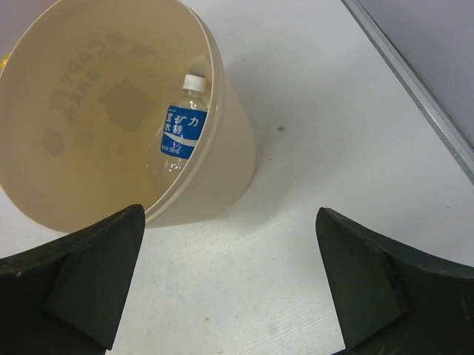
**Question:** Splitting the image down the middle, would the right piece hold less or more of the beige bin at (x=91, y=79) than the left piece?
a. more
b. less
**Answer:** b

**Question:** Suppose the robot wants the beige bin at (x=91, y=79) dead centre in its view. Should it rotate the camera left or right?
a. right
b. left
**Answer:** b

